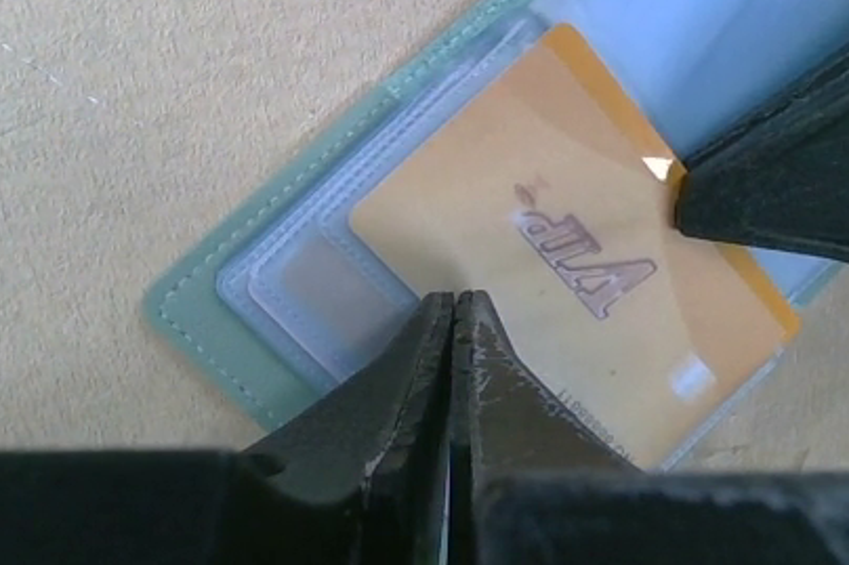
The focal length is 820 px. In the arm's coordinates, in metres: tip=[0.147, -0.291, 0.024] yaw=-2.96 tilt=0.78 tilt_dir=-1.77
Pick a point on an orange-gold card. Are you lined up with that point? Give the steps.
Orange-gold card: pixel (536, 202)
Going straight down, the gripper lands at: (430, 291)
Gap right in the image ~ 0.021 m
Gap up in the image ~ 0.018 m
Image right, in the arm's axes = (cos(yaw), sin(yaw)) = (cos(-2.96), sin(-2.96)) = (-0.984, -0.181)
Image up, in the arm's axes = (-sin(yaw), cos(yaw)) = (0.181, -0.984)
Move = gap right * image right + gap up * image up = 0.021 * (-0.984, -0.181) + 0.018 * (0.181, -0.984) = (-0.017, -0.022) m
Goal = tip + move = (0.147, -0.291) + (-0.017, -0.022) = (0.130, -0.313) m
Length of the move = sqrt((-0.017)**2 + (-0.022)**2) = 0.028 m
Lined up (within 0.02 m)? 0.028 >= 0.02, so no
